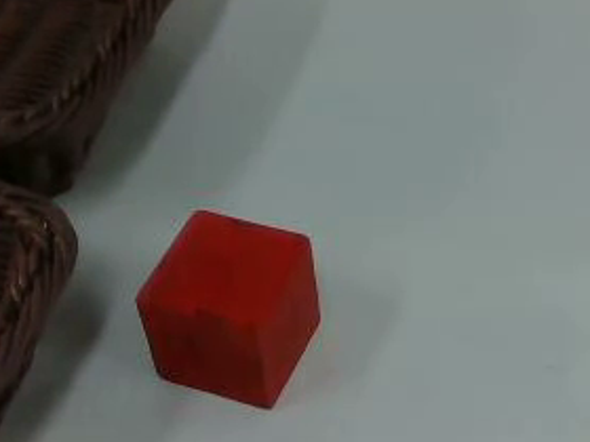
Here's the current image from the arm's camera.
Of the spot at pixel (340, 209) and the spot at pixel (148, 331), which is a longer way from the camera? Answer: The spot at pixel (340, 209).
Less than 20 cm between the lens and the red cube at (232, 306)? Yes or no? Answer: No.
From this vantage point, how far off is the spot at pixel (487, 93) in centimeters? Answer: 60.5 cm.
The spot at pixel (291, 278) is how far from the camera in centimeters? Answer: 47.2 cm.
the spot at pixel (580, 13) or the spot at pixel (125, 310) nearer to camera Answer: The spot at pixel (125, 310).
